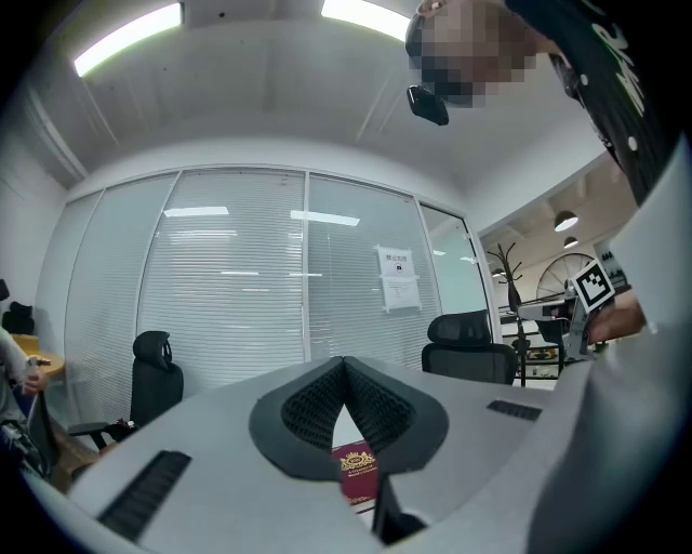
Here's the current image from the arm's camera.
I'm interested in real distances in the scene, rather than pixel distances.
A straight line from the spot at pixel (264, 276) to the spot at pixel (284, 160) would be 1029 mm long.
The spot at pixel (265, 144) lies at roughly 1172 mm from the camera.
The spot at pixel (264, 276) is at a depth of 888 mm.
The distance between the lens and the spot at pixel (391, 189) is 1405 mm.
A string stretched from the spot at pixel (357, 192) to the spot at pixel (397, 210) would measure 401 mm.
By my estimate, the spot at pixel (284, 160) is 1170 mm from the camera.
